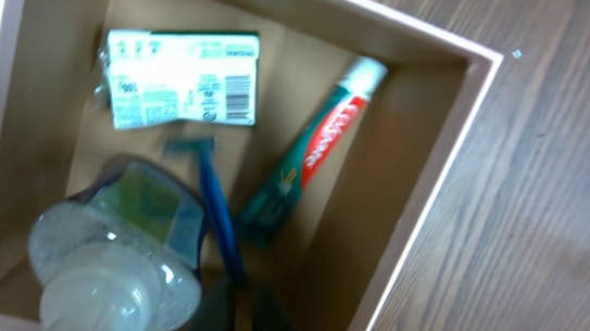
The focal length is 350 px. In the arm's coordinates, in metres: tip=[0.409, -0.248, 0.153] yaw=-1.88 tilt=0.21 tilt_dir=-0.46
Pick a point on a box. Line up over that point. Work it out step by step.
Box: pixel (49, 138)
Where the gripper would land: (236, 159)
Offset right in the picture: about -0.104 m
Offset up in the picture: about 0.022 m
Picture right, in the arm's axes = (cos(yaw), sin(yaw)) = (cos(-1.88), sin(-1.88)) = (-0.304, -0.953)
Picture up, in the arm's axes = (-sin(yaw), cos(yaw)) = (0.953, -0.304)
Move = offset right * picture right + offset up * picture up = -0.104 * (-0.304, -0.953) + 0.022 * (0.953, -0.304) = (0.053, 0.092) m
New position = tip + move = (0.409, -0.248) + (0.053, 0.092) = (0.462, -0.156) m
Distance to move = sqrt(0.053^2 + 0.092^2) = 0.106 m
Lined up before moving (within 0.02 m)? 0.106 >= 0.02, so no
